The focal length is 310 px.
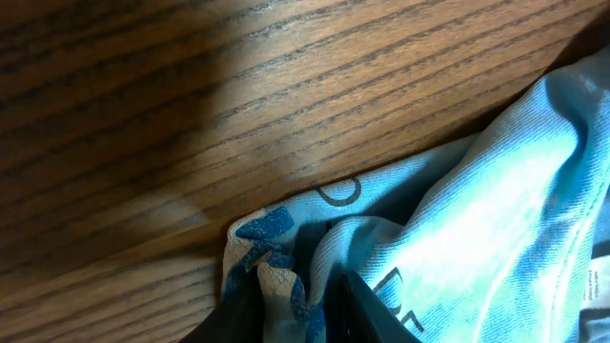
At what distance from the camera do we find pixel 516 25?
0.10 m

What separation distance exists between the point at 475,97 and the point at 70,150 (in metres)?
0.12

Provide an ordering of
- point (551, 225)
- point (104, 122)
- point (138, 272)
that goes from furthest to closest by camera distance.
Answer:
point (551, 225) > point (138, 272) > point (104, 122)

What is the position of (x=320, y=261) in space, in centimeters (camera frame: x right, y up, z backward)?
(0.4, -2.7, -9.3)

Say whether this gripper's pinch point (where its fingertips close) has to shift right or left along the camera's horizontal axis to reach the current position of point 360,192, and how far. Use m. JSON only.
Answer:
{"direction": "right", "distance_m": 0.019}

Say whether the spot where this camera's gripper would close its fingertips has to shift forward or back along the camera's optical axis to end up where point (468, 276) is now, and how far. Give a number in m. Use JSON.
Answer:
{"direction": "forward", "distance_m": 0.021}

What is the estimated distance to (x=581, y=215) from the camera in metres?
0.11

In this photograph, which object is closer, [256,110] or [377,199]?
[256,110]

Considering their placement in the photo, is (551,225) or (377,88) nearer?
(377,88)

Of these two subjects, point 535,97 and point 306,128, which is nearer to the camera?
point 306,128

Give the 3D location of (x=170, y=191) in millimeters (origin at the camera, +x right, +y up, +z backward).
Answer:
(-37, -5, -84)

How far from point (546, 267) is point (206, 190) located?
12.9 cm

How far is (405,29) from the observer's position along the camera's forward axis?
8.7 centimetres

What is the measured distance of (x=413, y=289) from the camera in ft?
0.36

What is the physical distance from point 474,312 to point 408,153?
0.229ft

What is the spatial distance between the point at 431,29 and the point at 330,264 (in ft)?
0.25

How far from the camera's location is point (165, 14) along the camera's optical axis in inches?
2.61

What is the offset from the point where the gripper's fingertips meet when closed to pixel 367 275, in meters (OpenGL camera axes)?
(0.020, 0.002, -0.001)

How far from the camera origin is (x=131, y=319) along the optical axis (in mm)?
98

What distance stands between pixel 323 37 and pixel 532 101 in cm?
8.2

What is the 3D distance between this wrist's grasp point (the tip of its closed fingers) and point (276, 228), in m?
0.02

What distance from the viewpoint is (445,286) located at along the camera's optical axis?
0.11 metres

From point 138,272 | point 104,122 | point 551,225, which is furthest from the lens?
point 551,225

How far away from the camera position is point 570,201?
113mm

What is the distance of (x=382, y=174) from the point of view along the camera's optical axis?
4.11 inches

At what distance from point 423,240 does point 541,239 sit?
0.180 ft

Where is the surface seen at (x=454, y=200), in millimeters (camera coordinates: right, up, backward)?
(49, -9, -102)
